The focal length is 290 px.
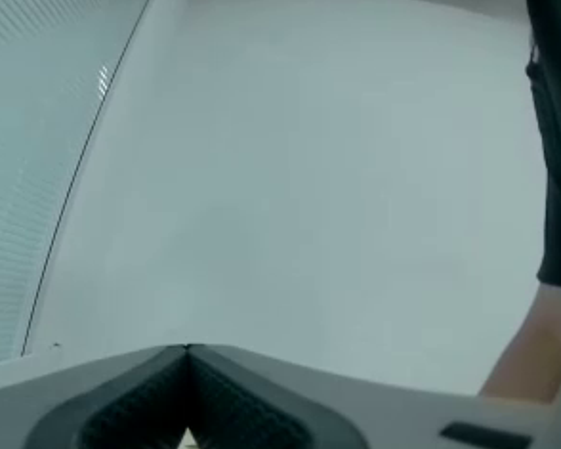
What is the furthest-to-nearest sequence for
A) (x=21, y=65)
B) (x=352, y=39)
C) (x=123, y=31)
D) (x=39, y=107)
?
(x=352, y=39), (x=123, y=31), (x=39, y=107), (x=21, y=65)

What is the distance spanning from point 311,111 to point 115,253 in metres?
0.916

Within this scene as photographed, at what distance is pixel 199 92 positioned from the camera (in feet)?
3.586

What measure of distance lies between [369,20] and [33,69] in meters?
1.449

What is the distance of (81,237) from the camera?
728 millimetres

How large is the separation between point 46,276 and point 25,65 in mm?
560

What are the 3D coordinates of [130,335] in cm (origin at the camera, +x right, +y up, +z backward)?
(-47.7, -38.9, -84.9)

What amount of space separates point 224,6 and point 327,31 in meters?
0.545

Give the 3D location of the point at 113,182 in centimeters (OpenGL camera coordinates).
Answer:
(-56.4, 14.2, -86.3)

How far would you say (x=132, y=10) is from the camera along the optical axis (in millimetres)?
804

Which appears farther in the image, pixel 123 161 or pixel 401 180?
pixel 401 180

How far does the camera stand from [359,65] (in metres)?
1.176

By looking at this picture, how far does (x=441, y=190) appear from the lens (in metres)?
1.059

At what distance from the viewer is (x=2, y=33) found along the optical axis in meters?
0.335

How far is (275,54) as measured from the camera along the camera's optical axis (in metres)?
1.167

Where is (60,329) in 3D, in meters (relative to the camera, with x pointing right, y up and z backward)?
(-0.633, -0.343, -0.674)

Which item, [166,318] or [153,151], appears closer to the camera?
[166,318]

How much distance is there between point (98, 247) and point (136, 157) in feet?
1.283

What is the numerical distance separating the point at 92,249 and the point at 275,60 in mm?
1068

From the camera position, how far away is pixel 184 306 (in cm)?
89.3

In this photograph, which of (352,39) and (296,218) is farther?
(352,39)

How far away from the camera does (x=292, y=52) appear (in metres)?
1.173

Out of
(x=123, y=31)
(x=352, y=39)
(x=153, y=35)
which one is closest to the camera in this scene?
(x=123, y=31)
